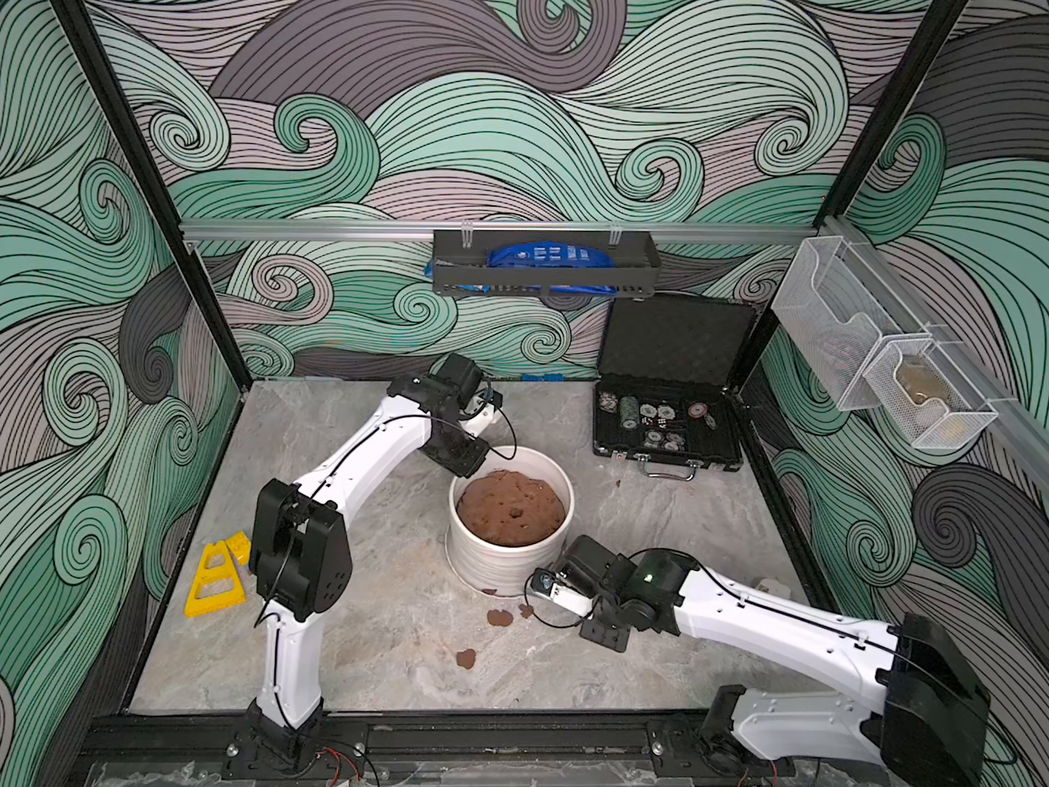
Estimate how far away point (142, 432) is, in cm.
89.0
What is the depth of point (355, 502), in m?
0.55
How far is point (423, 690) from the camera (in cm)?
80.2
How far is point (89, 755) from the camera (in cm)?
75.1
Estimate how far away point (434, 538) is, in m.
0.97
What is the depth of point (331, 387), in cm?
123.3
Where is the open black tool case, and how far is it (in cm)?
(663, 401), 118.5 cm
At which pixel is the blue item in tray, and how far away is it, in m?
(525, 254), 0.944 m
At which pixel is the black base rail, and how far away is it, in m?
(575, 742), 0.765 m
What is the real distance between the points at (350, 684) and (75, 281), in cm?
72.0
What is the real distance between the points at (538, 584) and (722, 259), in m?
0.75
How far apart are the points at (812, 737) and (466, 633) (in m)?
0.49
